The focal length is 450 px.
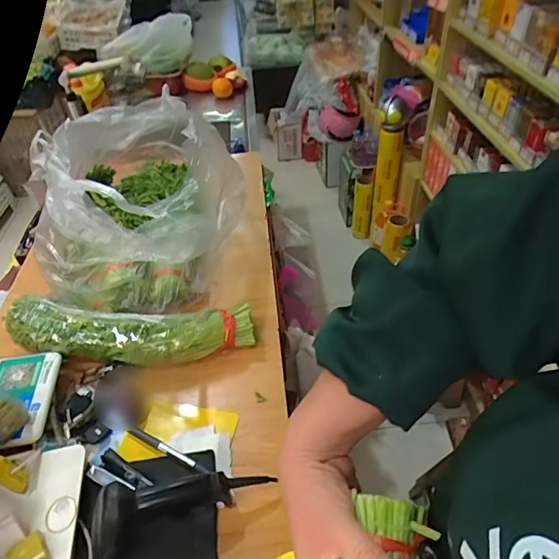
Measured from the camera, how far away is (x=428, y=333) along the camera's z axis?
0.31 meters

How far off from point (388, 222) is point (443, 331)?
62.43 inches

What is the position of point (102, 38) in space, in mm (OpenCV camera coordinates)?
(-938, -1278, 2408)

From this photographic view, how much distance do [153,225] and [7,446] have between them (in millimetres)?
326

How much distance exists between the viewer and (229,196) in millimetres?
765

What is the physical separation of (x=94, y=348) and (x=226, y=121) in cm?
109.3

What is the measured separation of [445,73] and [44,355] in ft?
4.23

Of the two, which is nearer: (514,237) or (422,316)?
(514,237)

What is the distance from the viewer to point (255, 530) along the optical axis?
0.50 meters

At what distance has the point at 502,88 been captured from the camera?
1223 millimetres

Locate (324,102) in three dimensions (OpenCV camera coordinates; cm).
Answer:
(22.1, -87.0, 223.4)

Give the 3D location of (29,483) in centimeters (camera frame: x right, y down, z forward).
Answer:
(-29.3, 24.0, 53.2)

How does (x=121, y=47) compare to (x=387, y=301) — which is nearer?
(x=387, y=301)

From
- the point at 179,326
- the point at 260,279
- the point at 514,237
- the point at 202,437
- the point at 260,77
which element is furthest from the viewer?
the point at 260,77

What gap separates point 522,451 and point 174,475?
1.430 feet

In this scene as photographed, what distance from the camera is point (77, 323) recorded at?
2.154 ft

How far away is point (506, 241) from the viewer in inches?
10.44

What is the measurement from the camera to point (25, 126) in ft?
7.47

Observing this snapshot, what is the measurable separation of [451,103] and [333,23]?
1114 mm

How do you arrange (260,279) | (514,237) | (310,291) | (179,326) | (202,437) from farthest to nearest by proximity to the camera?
(310,291)
(260,279)
(179,326)
(202,437)
(514,237)

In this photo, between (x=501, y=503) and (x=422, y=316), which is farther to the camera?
(x=422, y=316)

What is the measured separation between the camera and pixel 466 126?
1.39 meters

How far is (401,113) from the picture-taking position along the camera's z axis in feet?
5.42
